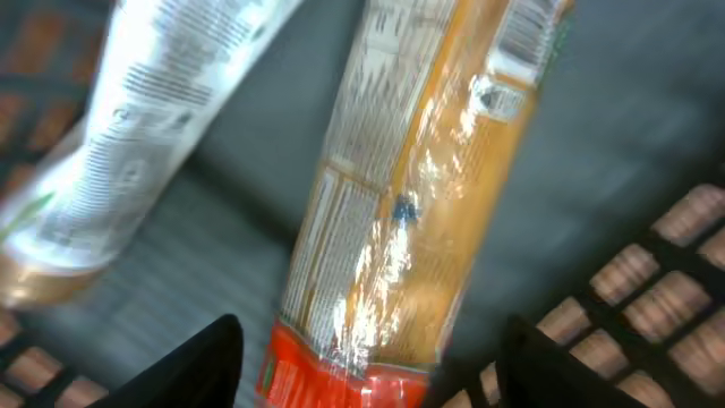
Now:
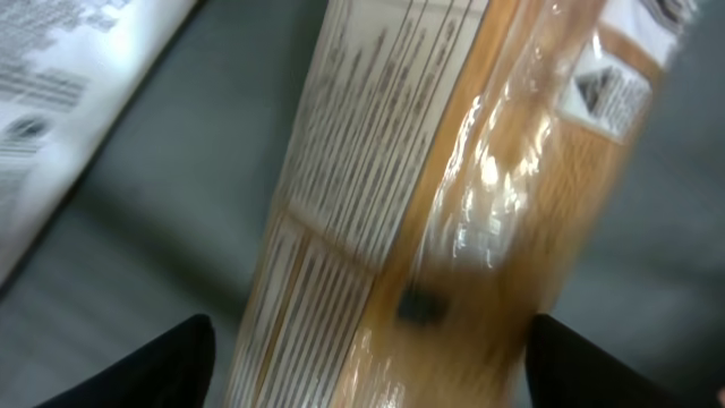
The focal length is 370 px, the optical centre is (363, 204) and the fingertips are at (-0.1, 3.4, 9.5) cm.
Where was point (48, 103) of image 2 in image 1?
[193, 104]
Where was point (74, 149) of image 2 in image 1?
[199, 130]
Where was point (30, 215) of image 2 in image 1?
[167, 174]
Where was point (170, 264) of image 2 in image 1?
[246, 210]
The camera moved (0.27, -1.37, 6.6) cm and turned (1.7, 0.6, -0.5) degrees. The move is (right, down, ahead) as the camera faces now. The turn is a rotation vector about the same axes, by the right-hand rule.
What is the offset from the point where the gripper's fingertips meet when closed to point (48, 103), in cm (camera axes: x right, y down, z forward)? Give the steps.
Match in image 1: (193, 104)
Lens distortion: small
Without the rotation = (193, 104) rotated by (-1.7, -0.6, 0.5) degrees = (190, 114)
Disparity in x = 190 − 48 = 142 px
Pixels from centre = 190 − 363 = -173 px
Depth = (focal length × move right − pixels from centre × move ahead) / disparity = (370 × 0.27 − (-173) × 6.6) / 142 = (99.9 − (-1141.8)) / 142 = 1241.7 / 142 = 8.7 cm
Right of the camera ≈ -7.6 cm
Down from the camera ≈ -2.4 cm
Offset = (right, down, depth) − fingertips = (-7.6, -2.4, 8.7) − (-0.1, 3.4, 9.5) = (-7.5, -5.8, -0.8) cm
Is that point where the fingertips would close? no
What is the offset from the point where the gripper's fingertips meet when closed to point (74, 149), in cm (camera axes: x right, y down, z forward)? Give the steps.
Match in image 1: (199, 130)
Lens distortion: small
Without the rotation = (199, 130) rotated by (-1.7, -0.6, 0.5) degrees = (196, 140)
Disparity in x = 196 − 74 = 122 px
Pixels from centre = 196 − 363 = -167 px
Depth = (focal length × move right − pixels from centre × move ahead) / disparity = (370 × 0.27 − (-167) × 6.6) / 122 = (99.9 − (-1102.2)) / 122 = 1202.1 / 122 = 9.9 cm
Right of the camera = (x − centre x) × depth / focal length = (74 − 363) × 9.9 / 370 = -7.7 cm
Down from the camera = (y − centre y) × depth / focal length = (149 − 204) × 9.9 / 370 = -1.5 cm
Offset = (right, down, depth) − fingertips = (-7.7, -1.5, 9.9) − (-0.1, 3.4, 9.5) = (-7.6, -4.9, 0.4) cm
Is that point where the fingertips would close? no
